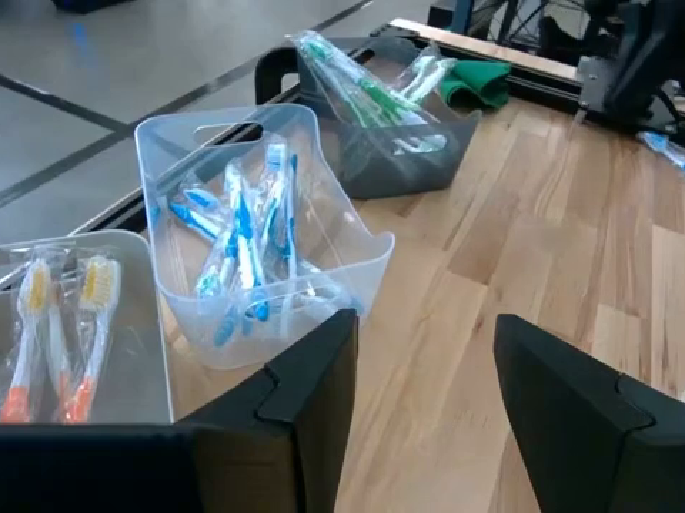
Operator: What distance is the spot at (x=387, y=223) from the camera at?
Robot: Approx. 42.3 cm.
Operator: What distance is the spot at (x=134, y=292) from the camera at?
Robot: Approx. 26.6 cm.
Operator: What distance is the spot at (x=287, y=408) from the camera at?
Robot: Approx. 6.4 cm.
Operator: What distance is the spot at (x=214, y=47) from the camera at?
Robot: Approx. 280.9 cm.
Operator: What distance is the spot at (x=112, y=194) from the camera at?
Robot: Approx. 176.4 cm.
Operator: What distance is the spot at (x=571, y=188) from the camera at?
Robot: Approx. 48.0 cm.
